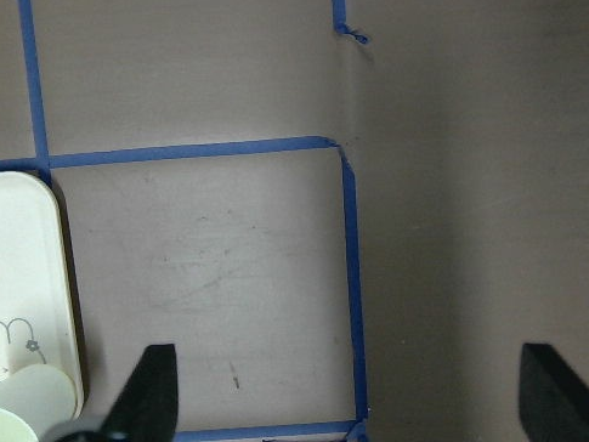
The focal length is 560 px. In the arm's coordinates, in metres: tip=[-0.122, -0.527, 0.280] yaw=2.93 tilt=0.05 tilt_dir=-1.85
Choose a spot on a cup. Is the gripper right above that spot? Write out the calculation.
Cup: pixel (20, 408)
Where the gripper would land: (327, 201)
Offset right in the picture ≈ -0.218 m
Offset up in the picture ≈ -0.131 m
Picture right, in the arm's axes = (cos(yaw), sin(yaw)) = (cos(2.93), sin(2.93)) = (-0.978, 0.210)
Picture up, in the arm's axes = (-sin(yaw), cos(yaw)) = (-0.210, -0.978)
Move = offset right × picture right + offset up × picture up = -0.218 × (-0.978, 0.210) + (-0.131) × (-0.210, -0.978) = (0.241, 0.082) m
Target = tip + move = (-0.122, -0.527) + (0.241, 0.082) = (0.119, -0.445) m
Length of the move = √(0.241² + 0.082²) = 0.255 m
Lined up (within 0.02 m)? 0.255 ≥ 0.02, so no
